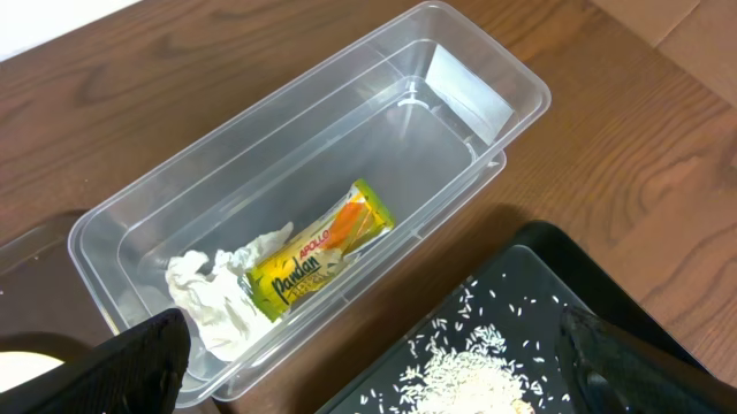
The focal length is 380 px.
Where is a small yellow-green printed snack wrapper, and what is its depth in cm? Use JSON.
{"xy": [305, 265], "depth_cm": 30.1}
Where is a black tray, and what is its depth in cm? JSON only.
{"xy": [541, 269], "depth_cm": 32.5}
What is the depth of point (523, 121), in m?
0.27
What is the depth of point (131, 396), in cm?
7.6
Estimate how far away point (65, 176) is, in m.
0.34
